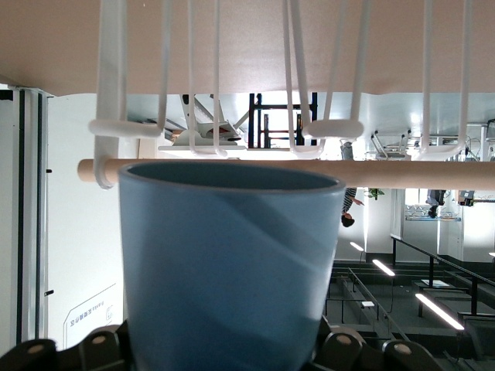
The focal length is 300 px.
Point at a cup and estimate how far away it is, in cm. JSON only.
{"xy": [229, 243], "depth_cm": 7.8}
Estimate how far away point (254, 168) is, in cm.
14.0
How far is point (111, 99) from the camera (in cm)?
13.3
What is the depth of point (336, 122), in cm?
11.4
